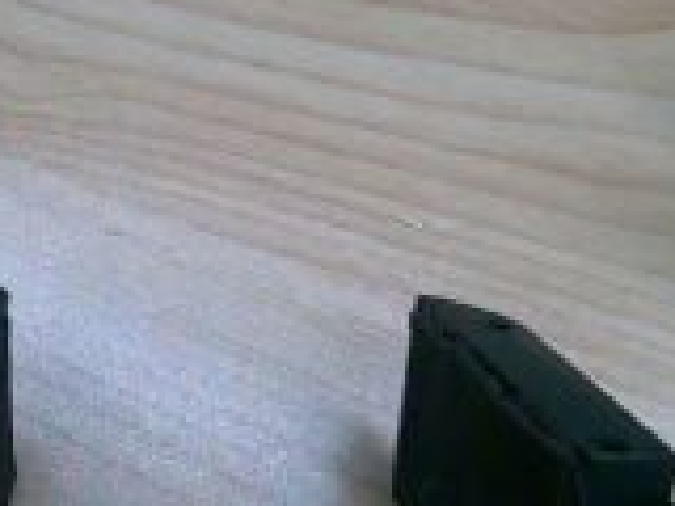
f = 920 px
Input: Depth-wise, pixel x=550, y=44 or pixel x=94, y=318: which comes first?
Output: Should be pixel x=94, y=318.
Input: Camera-to-pixel x=208, y=120 range, in meters?
Output: The camera is 0.137m from pixel x=208, y=120.
Input: what is distance between pixel x=563, y=141 and pixel x=208, y=120
I need it in meters.
Output: They're about 0.052m apart.
Input: What distance is pixel x=563, y=141 from the camera at, in meters?
Output: Maybe 0.148m.
Input: How far is pixel x=234, y=94 from where the picture was taken, in meters?
Output: Approximately 0.141m.
Input: If you stretched a string from pixel x=234, y=94 straight to pixel x=550, y=44, how long would it be, in meters?
Output: I'd say 0.052m.
Input: What distance is there between pixel x=94, y=318 and pixel x=580, y=221, in meters?
Output: ~0.069m
Input: Find out if pixel x=14, y=27 is farther than 0.077m from the camera
Answer yes or no.
Output: yes
